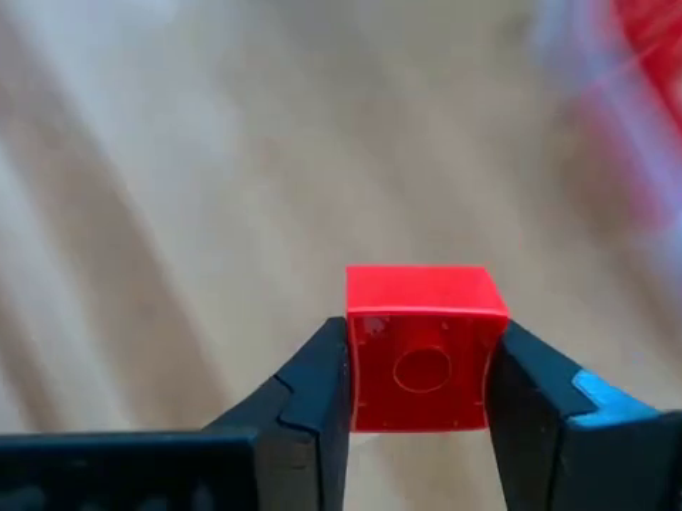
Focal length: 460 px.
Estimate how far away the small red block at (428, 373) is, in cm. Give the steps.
Real size ≈ 3.6 cm
Opposite edges: (428, 266), (428, 432)
Size in pixels = 432 − 266 = 166 px
Depth = focal length × real size ÷ size in pixels = 460 × 3.6 ÷ 166 = 10.0 cm
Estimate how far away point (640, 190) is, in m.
0.20
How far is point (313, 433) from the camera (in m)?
0.06
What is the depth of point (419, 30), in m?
0.21
